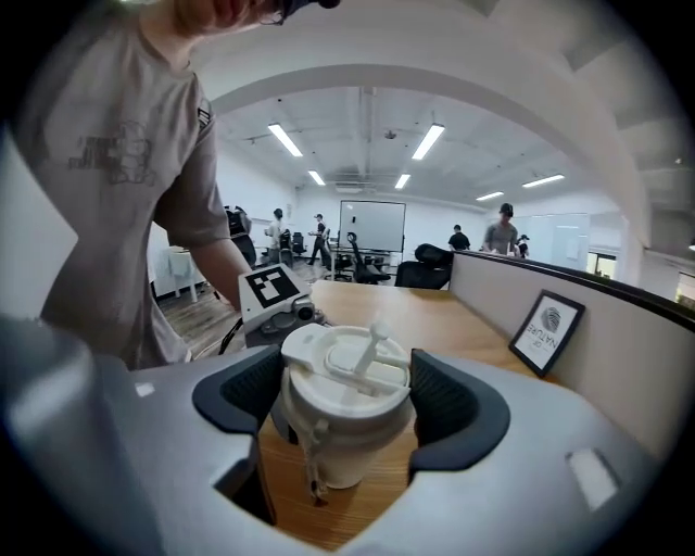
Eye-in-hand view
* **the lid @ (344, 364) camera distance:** 84 millimeters.
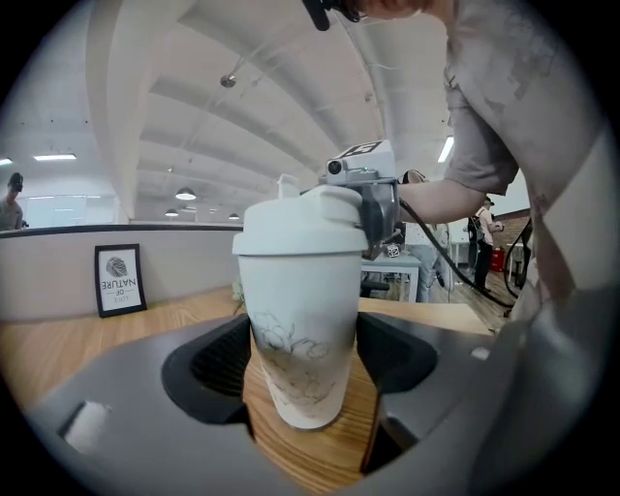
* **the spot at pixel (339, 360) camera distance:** 74 millimeters.
